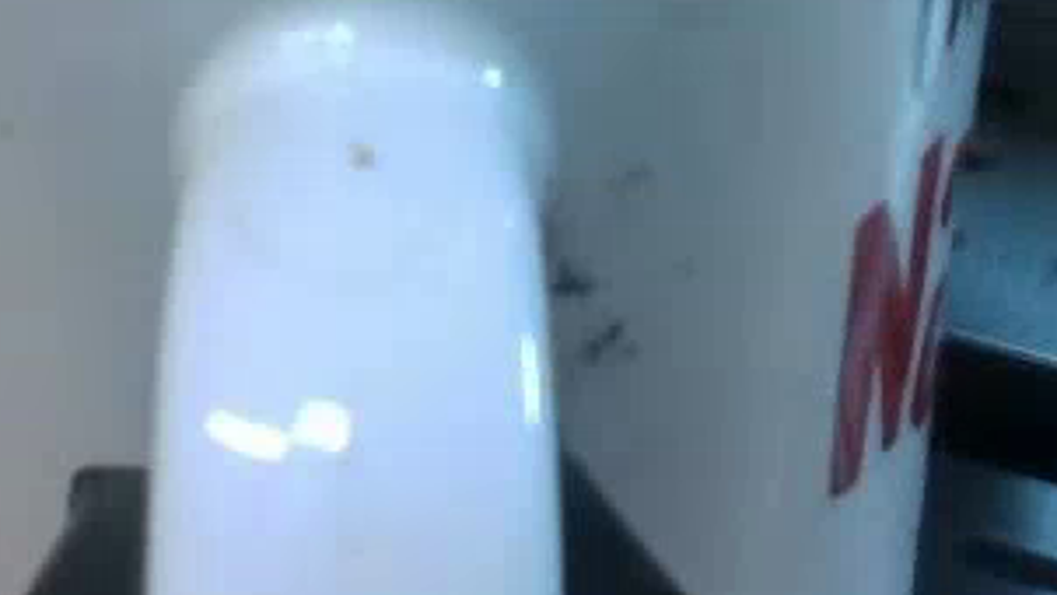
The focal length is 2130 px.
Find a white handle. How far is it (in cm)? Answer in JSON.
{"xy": [355, 540], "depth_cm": 8.5}
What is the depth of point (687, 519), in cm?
13.7
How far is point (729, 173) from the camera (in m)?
0.12
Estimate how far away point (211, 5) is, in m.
0.11
